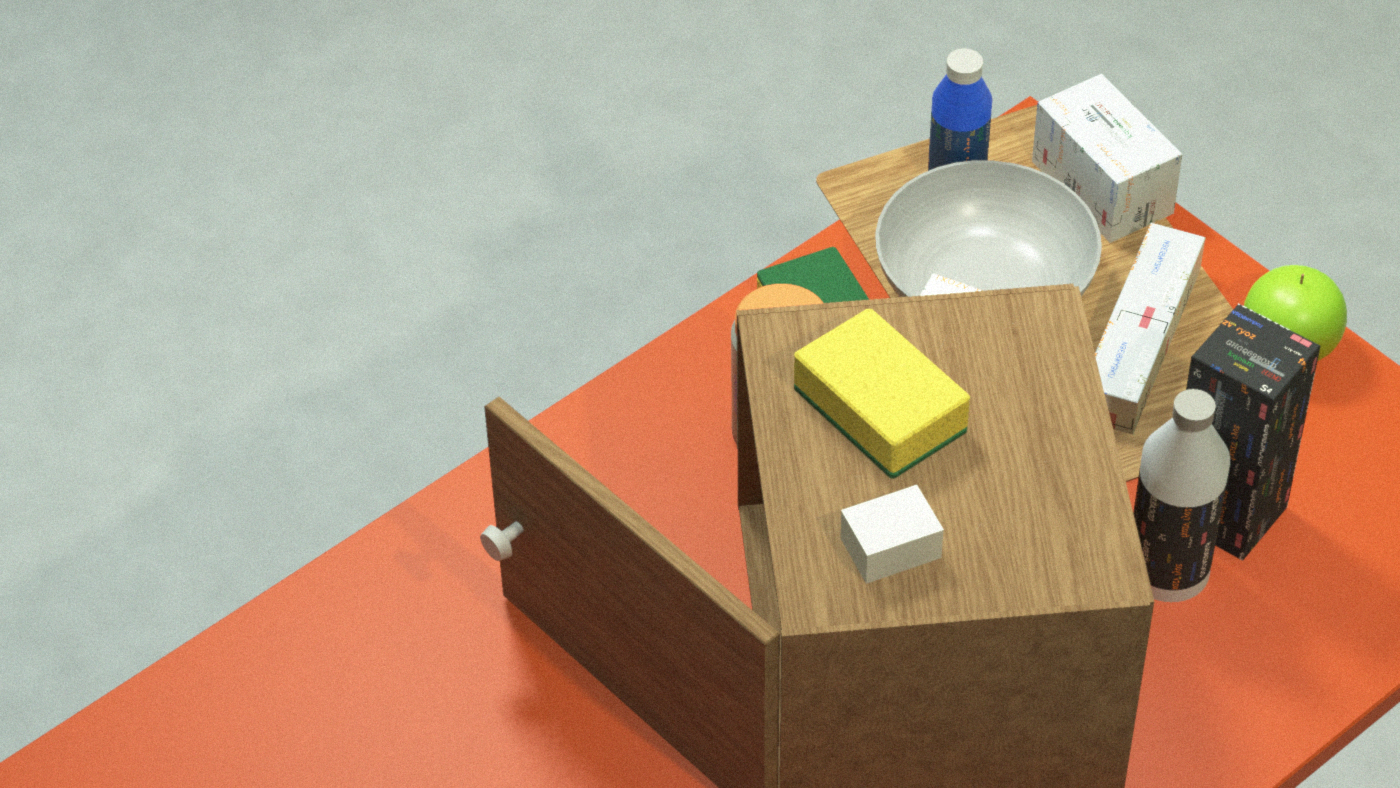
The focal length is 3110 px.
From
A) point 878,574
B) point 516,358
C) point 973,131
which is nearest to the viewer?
point 878,574

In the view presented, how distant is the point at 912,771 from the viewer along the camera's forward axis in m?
2.233

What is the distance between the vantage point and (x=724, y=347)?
8.449ft

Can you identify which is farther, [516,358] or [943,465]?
[516,358]

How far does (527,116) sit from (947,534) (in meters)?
2.051

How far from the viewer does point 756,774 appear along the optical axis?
221.9cm

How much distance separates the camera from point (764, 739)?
2.176 metres

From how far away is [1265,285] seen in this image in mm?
2517

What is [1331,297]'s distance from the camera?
2506 mm

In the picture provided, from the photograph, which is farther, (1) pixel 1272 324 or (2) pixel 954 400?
(1) pixel 1272 324

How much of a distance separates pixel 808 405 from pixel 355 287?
5.782 feet

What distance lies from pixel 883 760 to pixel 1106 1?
2215 millimetres

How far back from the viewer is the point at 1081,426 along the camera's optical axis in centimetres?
221.3

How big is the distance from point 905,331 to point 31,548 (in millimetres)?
1671

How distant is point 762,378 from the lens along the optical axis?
88.47 inches

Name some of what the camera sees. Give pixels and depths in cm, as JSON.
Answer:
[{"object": "bottle", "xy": [1181, 498], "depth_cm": 230.2}]

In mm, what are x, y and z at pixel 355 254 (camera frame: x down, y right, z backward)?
(-177, -437, -3948)

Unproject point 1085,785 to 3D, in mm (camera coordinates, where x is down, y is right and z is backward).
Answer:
(285, 281, -2268)
